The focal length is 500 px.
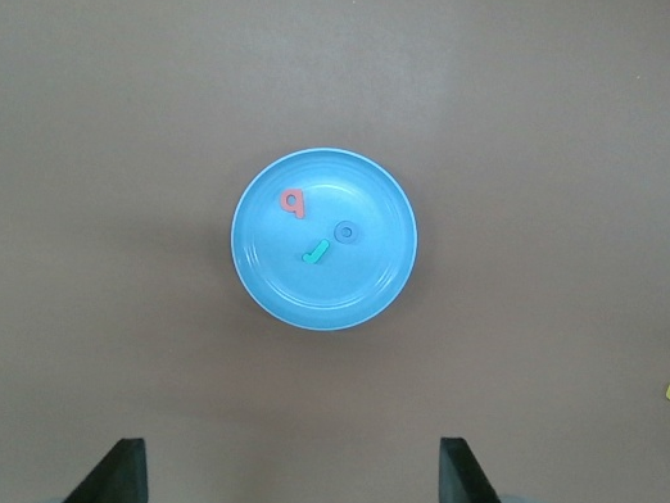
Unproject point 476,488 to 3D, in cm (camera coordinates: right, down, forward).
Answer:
(3.4, 5.7, 11.8)

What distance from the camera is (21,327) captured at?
22.12 inches

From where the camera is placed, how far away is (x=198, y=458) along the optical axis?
606 millimetres

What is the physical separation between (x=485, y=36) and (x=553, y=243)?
0.24 m

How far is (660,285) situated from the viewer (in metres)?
0.58

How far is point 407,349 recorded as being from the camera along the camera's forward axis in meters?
0.59

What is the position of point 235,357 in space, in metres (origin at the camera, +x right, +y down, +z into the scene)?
(-0.117, 0.124, 0.579)

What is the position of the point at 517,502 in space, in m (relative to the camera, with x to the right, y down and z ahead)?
(0.235, 0.323, 0.632)

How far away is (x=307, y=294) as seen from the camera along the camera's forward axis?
561 mm

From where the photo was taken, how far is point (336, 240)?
21.70 inches

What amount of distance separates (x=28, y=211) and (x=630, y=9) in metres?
0.67

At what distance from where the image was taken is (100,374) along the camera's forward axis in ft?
1.90

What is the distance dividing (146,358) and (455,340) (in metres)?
0.36

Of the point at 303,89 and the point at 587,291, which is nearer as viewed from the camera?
the point at 303,89

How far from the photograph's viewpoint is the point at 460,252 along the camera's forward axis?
22.19 inches

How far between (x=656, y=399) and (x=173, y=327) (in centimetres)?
59.2

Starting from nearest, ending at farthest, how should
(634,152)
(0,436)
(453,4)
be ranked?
1. (453,4)
2. (634,152)
3. (0,436)

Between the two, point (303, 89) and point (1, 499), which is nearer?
point (303, 89)

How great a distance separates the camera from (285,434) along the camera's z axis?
1.977 feet

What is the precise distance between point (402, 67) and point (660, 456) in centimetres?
57.8

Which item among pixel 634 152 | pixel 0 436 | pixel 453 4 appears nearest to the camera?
pixel 453 4

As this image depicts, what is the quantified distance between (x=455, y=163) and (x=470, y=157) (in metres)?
0.02

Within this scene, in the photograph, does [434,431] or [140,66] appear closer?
[140,66]
